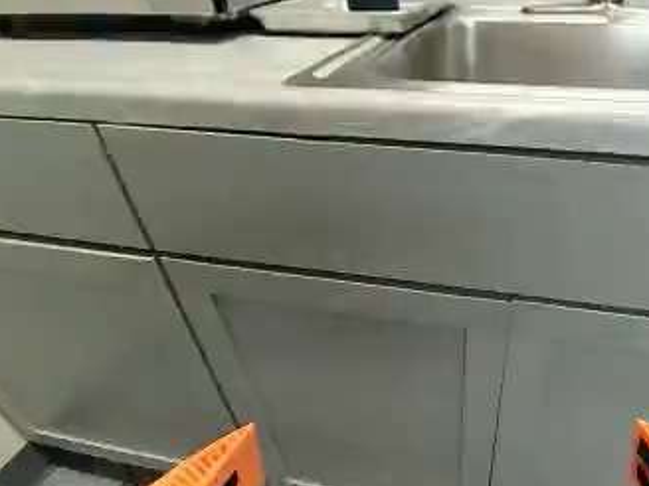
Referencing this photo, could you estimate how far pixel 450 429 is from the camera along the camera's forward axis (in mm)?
657

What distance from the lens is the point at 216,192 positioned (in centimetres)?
56.6

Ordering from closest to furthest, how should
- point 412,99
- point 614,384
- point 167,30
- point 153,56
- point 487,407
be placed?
point 412,99 < point 614,384 < point 487,407 < point 153,56 < point 167,30

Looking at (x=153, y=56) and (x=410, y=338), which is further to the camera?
(x=153, y=56)

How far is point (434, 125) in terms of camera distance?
0.429 meters

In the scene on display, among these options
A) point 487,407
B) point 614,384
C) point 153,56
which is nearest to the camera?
point 614,384

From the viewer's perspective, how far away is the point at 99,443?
1.082m

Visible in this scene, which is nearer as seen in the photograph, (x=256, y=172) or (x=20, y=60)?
(x=256, y=172)

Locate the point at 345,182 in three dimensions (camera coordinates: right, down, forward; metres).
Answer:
(0.022, -0.058, 0.495)

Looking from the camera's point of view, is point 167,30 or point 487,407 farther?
point 167,30

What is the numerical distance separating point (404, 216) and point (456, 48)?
0.456 metres

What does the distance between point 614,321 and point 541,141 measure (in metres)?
0.213

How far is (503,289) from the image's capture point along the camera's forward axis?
0.483 meters

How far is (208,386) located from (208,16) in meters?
0.527

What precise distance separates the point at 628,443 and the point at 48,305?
2.878ft

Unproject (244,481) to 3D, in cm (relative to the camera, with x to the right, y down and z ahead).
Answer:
(-2.9, 8.5, 17.0)

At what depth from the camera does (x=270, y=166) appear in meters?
0.520

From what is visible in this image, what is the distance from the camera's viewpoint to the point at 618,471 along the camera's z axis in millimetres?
570

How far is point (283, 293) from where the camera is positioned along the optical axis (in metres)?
0.616

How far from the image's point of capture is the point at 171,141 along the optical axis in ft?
1.815

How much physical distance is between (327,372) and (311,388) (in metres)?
0.054

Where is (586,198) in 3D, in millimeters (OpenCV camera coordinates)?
(232, -44, 398)

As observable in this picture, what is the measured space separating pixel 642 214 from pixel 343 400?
1.608ft
